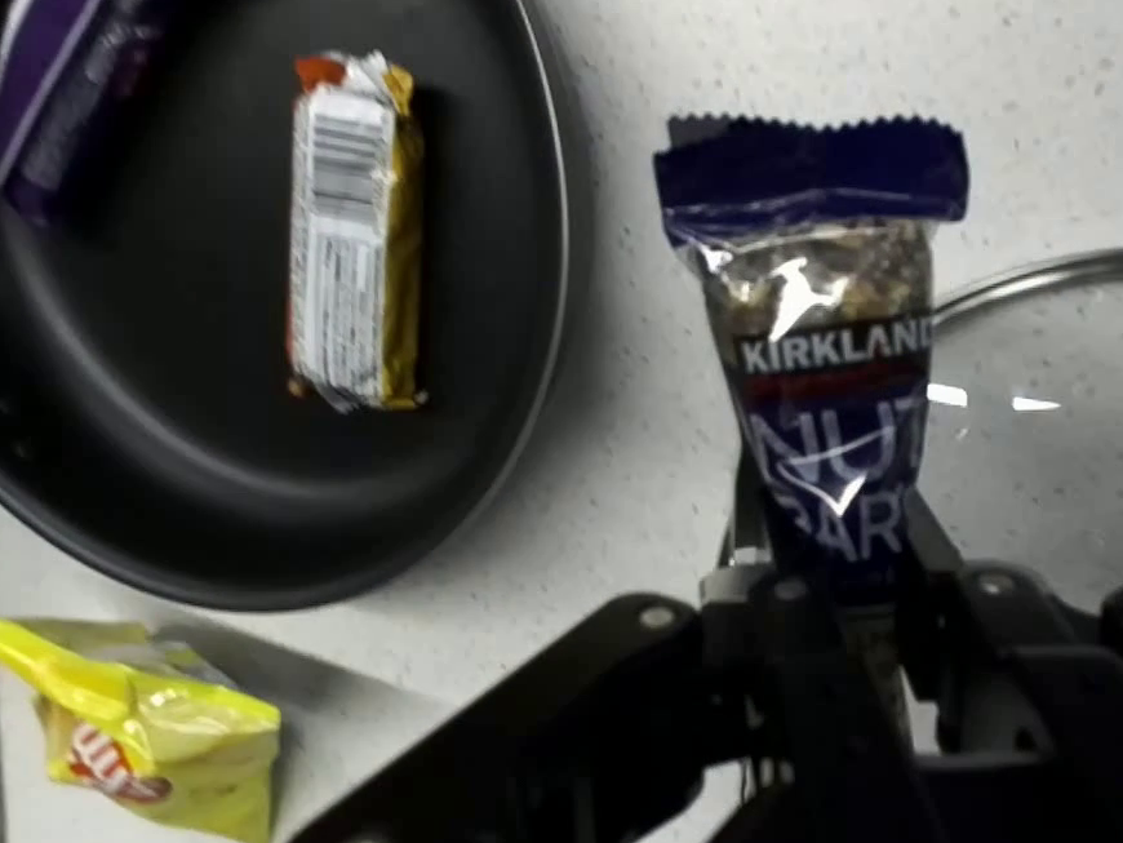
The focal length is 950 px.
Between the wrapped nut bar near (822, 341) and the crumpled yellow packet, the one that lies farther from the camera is the crumpled yellow packet.
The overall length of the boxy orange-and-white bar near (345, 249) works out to 11.6 cm.
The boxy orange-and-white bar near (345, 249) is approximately 4.2 cm in width.
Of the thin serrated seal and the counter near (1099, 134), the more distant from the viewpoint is the counter.
